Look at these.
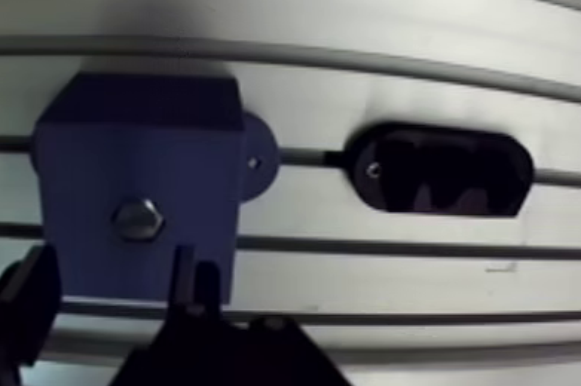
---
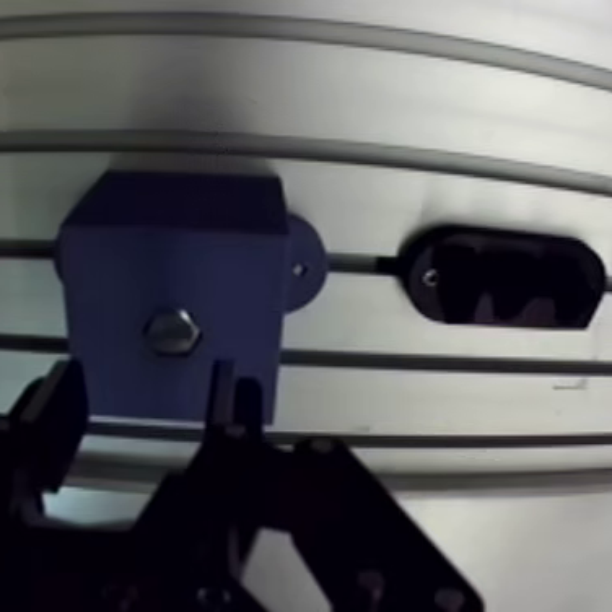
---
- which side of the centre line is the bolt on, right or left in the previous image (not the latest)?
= left
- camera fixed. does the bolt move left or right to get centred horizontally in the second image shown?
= right
